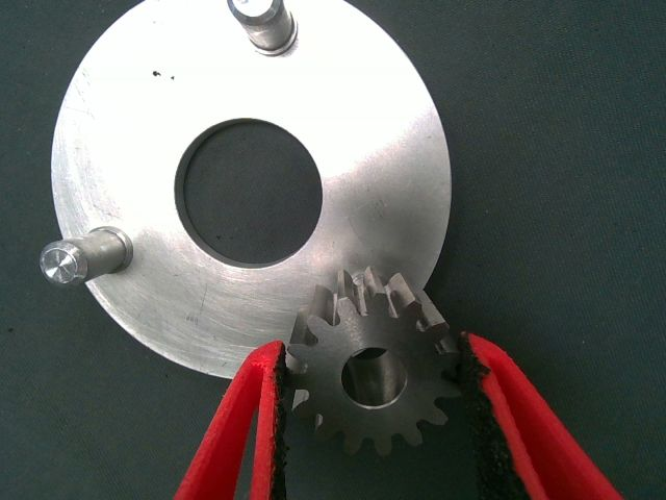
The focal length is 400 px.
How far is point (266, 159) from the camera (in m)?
0.137
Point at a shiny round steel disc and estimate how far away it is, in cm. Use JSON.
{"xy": [174, 72], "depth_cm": 12.6}
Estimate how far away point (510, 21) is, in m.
0.129
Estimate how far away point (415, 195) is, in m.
0.132
